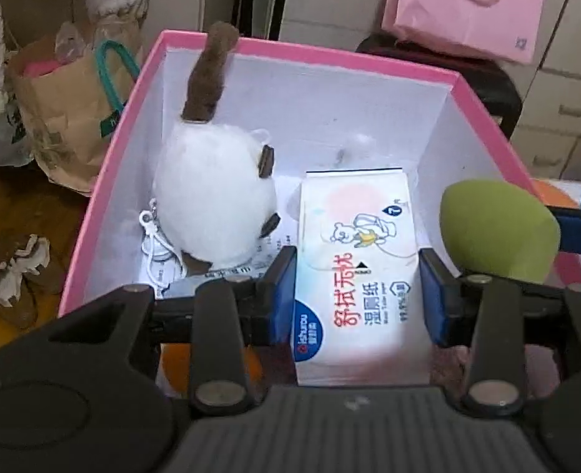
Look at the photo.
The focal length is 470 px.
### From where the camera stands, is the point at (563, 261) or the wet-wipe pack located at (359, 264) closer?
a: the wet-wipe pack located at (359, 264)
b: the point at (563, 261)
a: the wet-wipe pack located at (359, 264)

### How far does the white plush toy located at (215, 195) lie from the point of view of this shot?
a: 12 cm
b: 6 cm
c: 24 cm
c: 24 cm

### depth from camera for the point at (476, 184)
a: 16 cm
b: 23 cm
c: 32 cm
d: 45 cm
a: 16 cm

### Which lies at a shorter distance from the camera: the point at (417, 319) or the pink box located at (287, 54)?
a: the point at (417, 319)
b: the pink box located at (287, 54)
a: the point at (417, 319)

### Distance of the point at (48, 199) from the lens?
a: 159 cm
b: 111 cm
b: 111 cm

